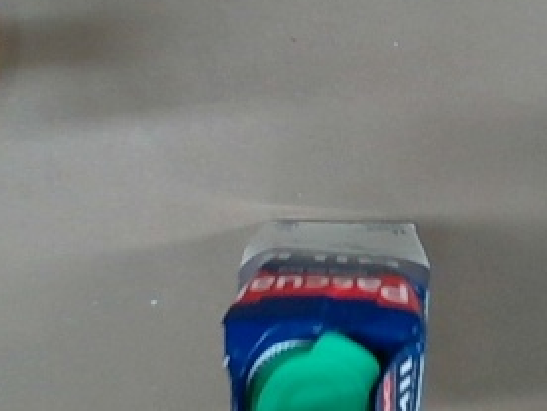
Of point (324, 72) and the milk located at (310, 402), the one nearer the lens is the milk located at (310, 402).
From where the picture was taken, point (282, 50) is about 37.4 centimetres away.
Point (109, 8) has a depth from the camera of 38.0 centimetres.
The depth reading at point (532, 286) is 37.7 centimetres.
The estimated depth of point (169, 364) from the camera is 40.2 centimetres.
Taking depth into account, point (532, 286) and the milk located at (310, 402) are 21.7 centimetres apart.
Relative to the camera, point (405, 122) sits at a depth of 37.3 centimetres.
